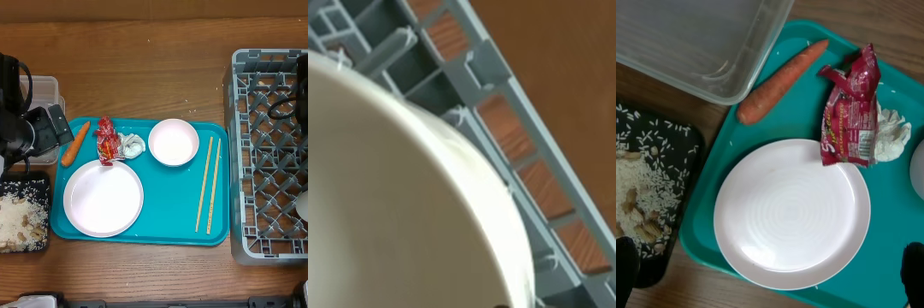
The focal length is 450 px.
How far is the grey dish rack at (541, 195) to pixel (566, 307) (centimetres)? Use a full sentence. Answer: Measured point to point, the grey dish rack at (541, 195) and pixel (566, 307) are 10.0 cm apart.
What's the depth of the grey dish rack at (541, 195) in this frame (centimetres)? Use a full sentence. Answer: The grey dish rack at (541, 195) sits 32.6 cm from the camera.
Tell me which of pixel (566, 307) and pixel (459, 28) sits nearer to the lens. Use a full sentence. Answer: Of pixel (459, 28) and pixel (566, 307), the one nearer the lens is pixel (459, 28).
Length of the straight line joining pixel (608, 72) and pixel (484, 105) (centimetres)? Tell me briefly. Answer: Straight-line distance, pixel (608, 72) to pixel (484, 105): 18.4 cm.
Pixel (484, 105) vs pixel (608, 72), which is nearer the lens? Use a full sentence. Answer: Between pixel (484, 105) and pixel (608, 72), the one more in the foreground is pixel (484, 105).
